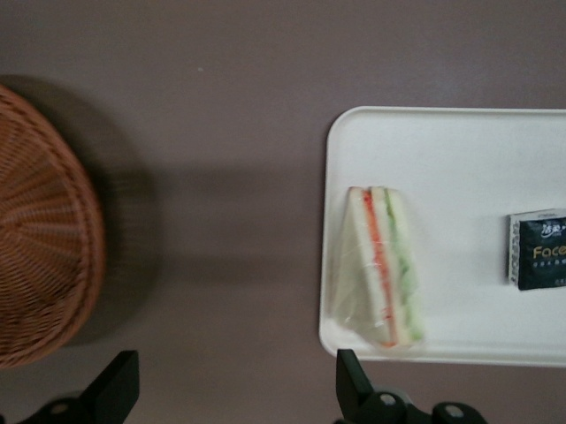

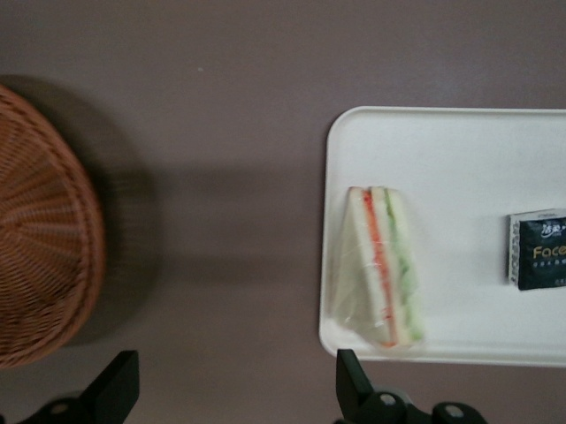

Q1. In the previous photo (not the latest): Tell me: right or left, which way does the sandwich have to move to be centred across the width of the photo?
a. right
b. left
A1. b

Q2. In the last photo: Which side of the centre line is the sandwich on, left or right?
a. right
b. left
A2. a

